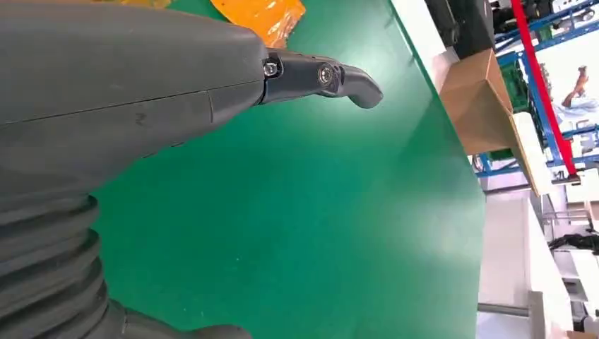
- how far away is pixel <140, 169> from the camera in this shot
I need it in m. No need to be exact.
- Close to 0.24m.
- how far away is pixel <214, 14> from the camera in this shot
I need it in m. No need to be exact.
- Close to 0.32m.
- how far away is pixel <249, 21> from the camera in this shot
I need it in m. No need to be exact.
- Close to 0.34m.
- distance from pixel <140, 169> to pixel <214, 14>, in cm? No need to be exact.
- Roughly 19cm.
